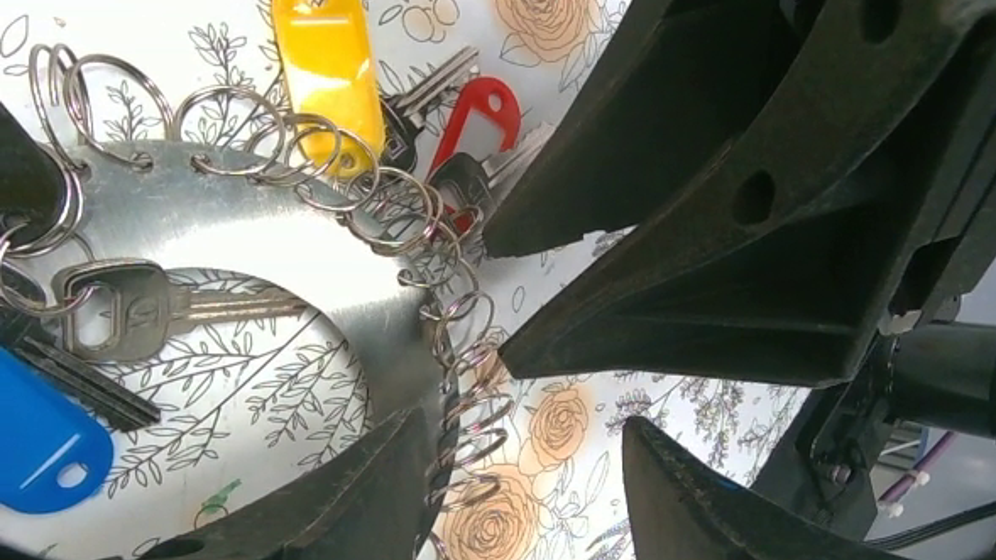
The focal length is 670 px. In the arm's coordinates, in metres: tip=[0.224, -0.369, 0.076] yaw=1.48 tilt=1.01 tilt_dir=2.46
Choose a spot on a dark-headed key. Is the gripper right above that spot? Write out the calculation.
Dark-headed key: pixel (24, 337)
Where the gripper would land: (406, 398)
Error right in the image ≈ -0.086 m
Error up in the image ≈ 0.022 m
Image right, in the arm's axes = (cos(yaw), sin(yaw)) = (cos(1.48), sin(1.48)) = (0.091, 0.996)
Image up, in the arm's axes = (-sin(yaw), cos(yaw)) = (-0.996, 0.091)
Move = error right × image right + error up × image up = -0.086 × (0.091, 0.996) + 0.022 × (-0.996, 0.091) = (-0.030, -0.084) m
New position = tip + move = (0.224, -0.369) + (-0.030, -0.084) = (0.194, -0.453) m
Length of the move = √((-0.030)² + (-0.084)²) = 0.089 m
Lined up (within 0.02 m)? 0.089 ≥ 0.02, so no
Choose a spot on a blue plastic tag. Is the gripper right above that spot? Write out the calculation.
Blue plastic tag: pixel (58, 450)
Where the gripper would land: (406, 398)
Error right in the image ≈ -0.082 m
Error up in the image ≈ -0.001 m
Image right, in the arm's axes = (cos(yaw), sin(yaw)) = (cos(1.48), sin(1.48)) = (0.091, 0.996)
Image up, in the arm's axes = (-sin(yaw), cos(yaw)) = (-0.996, 0.091)
Move = error right × image right + error up × image up = -0.082 × (0.091, 0.996) + (-0.001) × (-0.996, 0.091) = (-0.006, -0.082) m
New position = tip + move = (0.224, -0.369) + (-0.006, -0.082) = (0.218, -0.451) m
Length of the move = √((-0.006)² + (-0.082)²) = 0.082 m
Lined up (within 0.02 m)? 0.082 ≥ 0.02, so no
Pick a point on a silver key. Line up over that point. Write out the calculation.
Silver key: pixel (156, 308)
Where the gripper would land: (406, 398)
Error right in the image ≈ -0.062 m
Error up in the image ≈ 0.027 m
Image right, in the arm's axes = (cos(yaw), sin(yaw)) = (cos(1.48), sin(1.48)) = (0.091, 0.996)
Image up, in the arm's axes = (-sin(yaw), cos(yaw)) = (-0.996, 0.091)
Move = error right × image right + error up × image up = -0.062 × (0.091, 0.996) + 0.027 × (-0.996, 0.091) = (-0.033, -0.059) m
New position = tip + move = (0.224, -0.369) + (-0.033, -0.059) = (0.191, -0.428) m
Length of the move = √((-0.033)² + (-0.059)²) = 0.068 m
Lined up before moving (within 0.02 m)? 0.068 ≥ 0.02, so no
